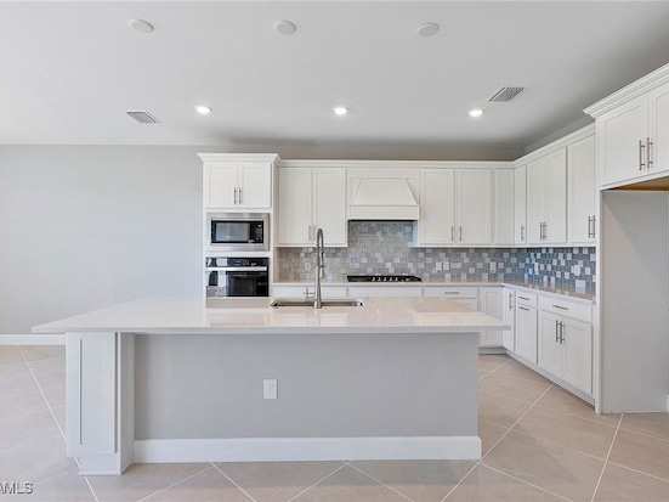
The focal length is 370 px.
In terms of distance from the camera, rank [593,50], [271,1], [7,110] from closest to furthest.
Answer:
[271,1]
[593,50]
[7,110]

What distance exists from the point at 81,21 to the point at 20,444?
277cm

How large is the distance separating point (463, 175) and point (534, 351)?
2208 millimetres

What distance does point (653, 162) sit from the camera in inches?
96.1

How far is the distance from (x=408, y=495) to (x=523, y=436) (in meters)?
1.11

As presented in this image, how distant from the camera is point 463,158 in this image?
4986 millimetres

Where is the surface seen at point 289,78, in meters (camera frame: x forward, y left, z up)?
(3.00, 0.36, 1.39)

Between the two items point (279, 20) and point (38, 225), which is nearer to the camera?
point (279, 20)

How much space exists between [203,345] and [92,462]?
2.88ft

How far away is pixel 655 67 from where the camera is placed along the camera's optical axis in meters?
2.78

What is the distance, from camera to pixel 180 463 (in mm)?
2276

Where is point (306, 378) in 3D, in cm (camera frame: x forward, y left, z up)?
(231, 17, -79)

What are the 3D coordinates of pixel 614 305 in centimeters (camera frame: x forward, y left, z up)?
(291, -223, -43)

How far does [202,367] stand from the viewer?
229 cm

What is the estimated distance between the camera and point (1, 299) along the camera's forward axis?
4959 millimetres

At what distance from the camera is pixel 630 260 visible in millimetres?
2904

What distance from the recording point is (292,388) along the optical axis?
2.31 meters

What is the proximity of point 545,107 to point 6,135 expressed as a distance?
20.1 feet

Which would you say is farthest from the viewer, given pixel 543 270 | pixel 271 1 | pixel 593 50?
pixel 543 270

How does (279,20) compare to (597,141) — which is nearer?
(279,20)

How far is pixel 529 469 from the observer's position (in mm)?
2193

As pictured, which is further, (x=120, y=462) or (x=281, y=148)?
(x=281, y=148)

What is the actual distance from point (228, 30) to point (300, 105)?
48.7 inches
